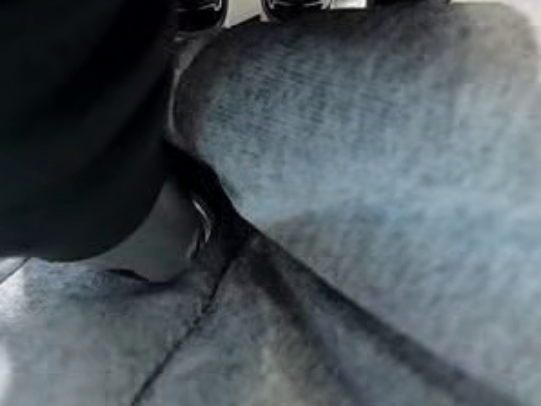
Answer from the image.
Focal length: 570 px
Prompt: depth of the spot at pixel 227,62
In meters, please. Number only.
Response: 0.087

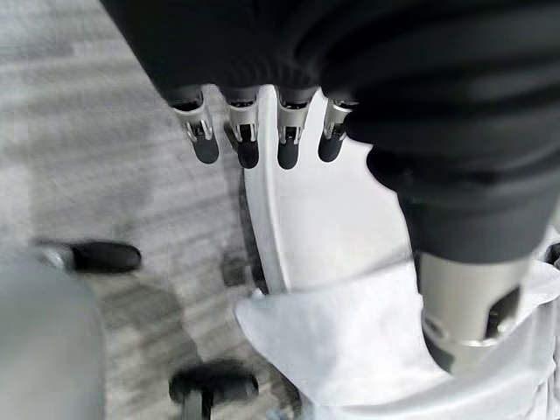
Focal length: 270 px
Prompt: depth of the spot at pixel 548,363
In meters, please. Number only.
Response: 0.385

